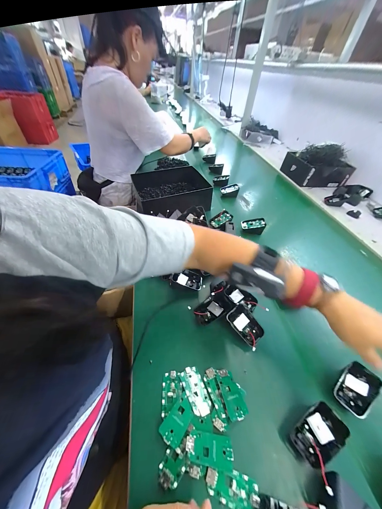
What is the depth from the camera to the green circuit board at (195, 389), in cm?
28.3
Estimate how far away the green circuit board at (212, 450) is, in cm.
23.8
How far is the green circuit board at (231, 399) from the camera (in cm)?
28.0
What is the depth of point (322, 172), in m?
0.771
